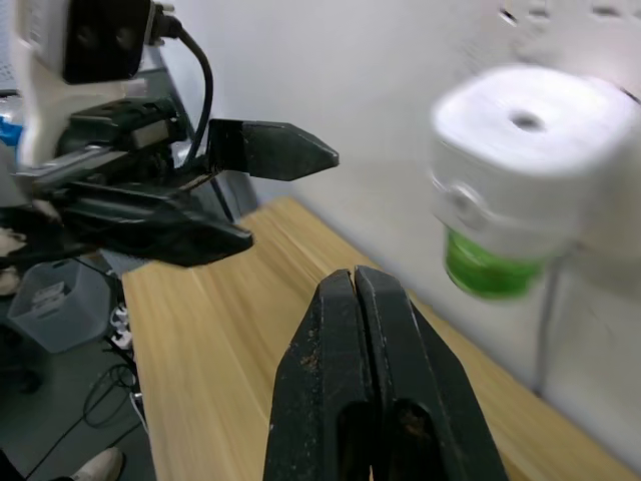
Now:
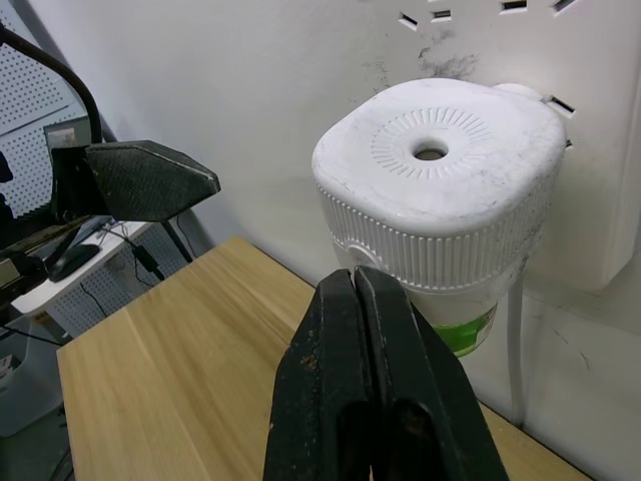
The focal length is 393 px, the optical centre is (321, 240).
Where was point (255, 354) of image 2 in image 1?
[301, 299]
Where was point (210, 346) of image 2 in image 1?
[259, 288]
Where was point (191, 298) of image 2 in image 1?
hidden
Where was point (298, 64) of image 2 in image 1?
[384, 37]
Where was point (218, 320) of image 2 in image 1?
[268, 266]
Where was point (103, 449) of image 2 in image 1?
[162, 360]
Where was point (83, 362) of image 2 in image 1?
[144, 288]
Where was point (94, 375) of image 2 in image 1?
[154, 300]
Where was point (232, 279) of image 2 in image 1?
[282, 232]
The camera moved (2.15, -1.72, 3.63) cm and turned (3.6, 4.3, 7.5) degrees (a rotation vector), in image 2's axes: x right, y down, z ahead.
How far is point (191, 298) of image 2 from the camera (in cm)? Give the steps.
Same point in image 1: hidden, so can't triangulate
Depth by eye ≈ 51.5 cm
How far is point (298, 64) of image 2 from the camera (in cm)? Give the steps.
Same point in image 1: (384, 37)
Lens distortion: small
Corrected for the turn = (384, 37) rotated by (-3.6, -4.3, -7.5) degrees = (328, 64)
Disparity in x = 328 − 298 = 30 px
Pixels from centre = 328 − 321 = 7 px
Depth = (focal length × move right − pixels from centre × move ahead) / disparity = (393 × 2.15 − 7 × 3.63) / 30 = (844.95 − 25.41) / 30 = 819.54 / 30 = 27.3 cm
